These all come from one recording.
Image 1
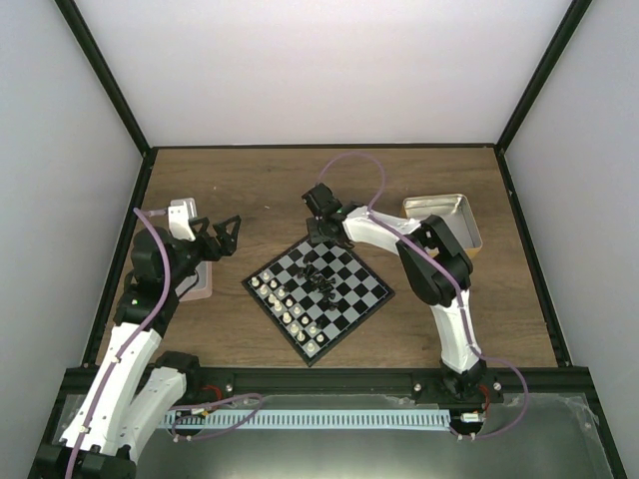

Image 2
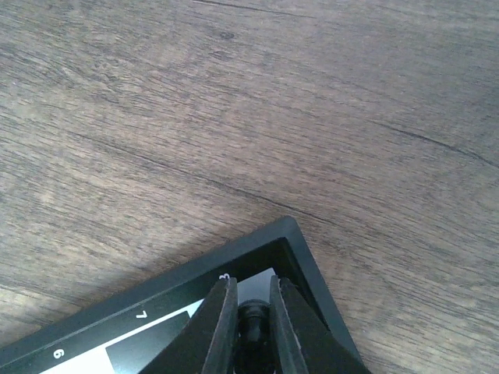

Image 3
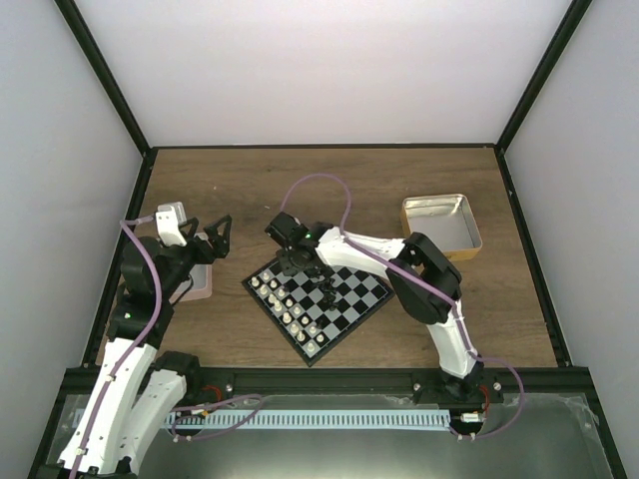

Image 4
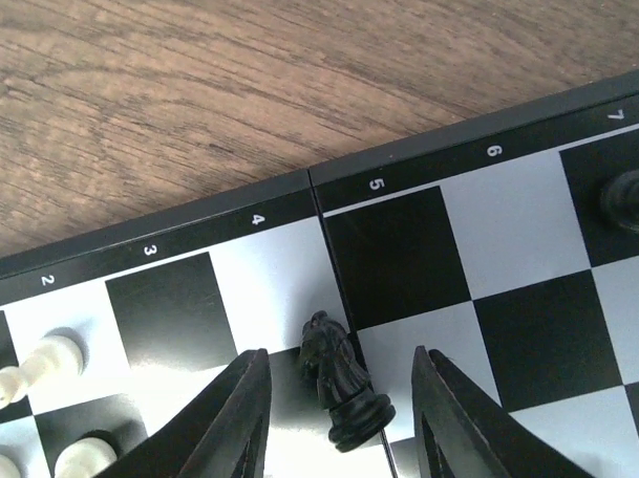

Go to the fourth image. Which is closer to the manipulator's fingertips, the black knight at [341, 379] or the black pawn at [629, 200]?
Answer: Looks like the black knight.
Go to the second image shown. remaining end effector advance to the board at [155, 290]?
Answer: About 0.8 centimetres, forward only.
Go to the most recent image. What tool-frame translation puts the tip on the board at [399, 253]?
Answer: 1.5 centimetres to the right, 1.9 centimetres up and 2.4 centimetres forward in the hand's frame.
